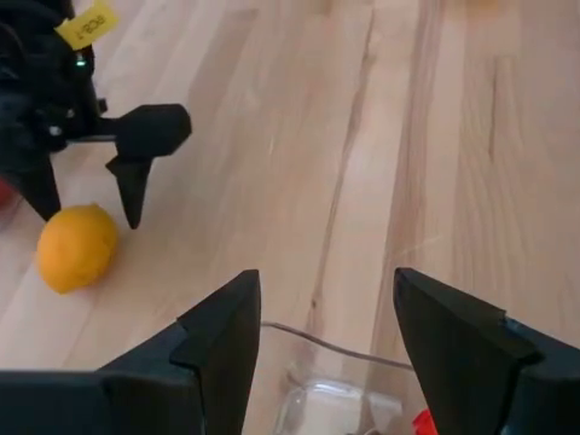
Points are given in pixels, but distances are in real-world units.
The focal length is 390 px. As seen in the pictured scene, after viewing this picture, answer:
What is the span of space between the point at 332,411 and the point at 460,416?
19.9 cm

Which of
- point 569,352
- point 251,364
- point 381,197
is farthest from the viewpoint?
point 381,197

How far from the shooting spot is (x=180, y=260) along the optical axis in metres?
0.34

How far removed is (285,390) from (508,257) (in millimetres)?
178

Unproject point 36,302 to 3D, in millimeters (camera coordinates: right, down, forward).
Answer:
(-231, 78, 352)

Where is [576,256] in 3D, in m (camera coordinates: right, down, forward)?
(0.192, 0.026, 0.260)

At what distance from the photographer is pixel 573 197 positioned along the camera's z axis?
27.9cm

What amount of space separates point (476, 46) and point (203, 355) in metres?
0.40

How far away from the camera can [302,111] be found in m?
0.38

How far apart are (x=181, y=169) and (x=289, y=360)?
213 millimetres

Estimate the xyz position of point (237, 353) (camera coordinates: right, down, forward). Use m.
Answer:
(-0.011, 0.028, 0.080)

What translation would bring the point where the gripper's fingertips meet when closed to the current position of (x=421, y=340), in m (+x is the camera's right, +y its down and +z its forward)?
(0.020, 0.007, -0.022)

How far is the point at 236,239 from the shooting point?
332mm

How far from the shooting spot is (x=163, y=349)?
0.06 m

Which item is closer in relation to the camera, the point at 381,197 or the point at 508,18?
the point at 381,197

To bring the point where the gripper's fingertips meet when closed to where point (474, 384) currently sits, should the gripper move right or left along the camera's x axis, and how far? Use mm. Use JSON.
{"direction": "right", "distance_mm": 22}

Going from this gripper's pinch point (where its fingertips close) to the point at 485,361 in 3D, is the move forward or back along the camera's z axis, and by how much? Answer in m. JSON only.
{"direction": "back", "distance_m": 0.046}

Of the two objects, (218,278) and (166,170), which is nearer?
(218,278)

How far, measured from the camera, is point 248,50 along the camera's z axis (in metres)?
0.45

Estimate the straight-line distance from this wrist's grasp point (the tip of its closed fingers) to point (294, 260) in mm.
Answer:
201

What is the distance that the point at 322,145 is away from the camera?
0.36m

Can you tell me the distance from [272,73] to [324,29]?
0.08m

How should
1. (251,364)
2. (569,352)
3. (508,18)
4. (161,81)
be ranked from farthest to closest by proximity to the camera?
(161,81) → (508,18) → (251,364) → (569,352)

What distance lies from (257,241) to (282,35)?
25.6cm

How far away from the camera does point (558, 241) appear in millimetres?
267

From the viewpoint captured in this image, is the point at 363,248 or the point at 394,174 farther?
the point at 394,174

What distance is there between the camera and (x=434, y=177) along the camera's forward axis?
1.028ft
